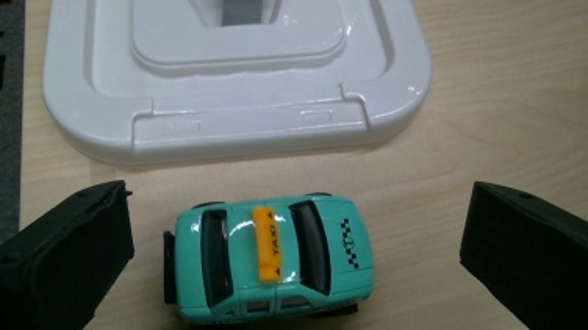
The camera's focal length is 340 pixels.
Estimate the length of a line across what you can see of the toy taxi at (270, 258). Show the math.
True size ≈ 6.6 cm
Edges: (165, 267), (371, 250)
Size in the image = √((371 - 165)² + (267 - 250)²) = 207 px
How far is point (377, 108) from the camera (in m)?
0.14
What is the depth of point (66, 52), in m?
0.14
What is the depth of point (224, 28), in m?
0.15
